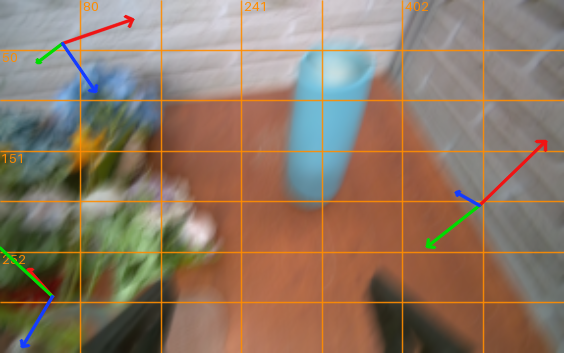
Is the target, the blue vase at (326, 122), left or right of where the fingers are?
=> right
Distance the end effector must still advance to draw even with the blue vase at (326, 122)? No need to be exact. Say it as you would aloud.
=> one hundred forty-one millimetres
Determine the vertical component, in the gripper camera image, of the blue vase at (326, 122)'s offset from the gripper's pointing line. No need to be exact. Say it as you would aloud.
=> thirty-nine millimetres up
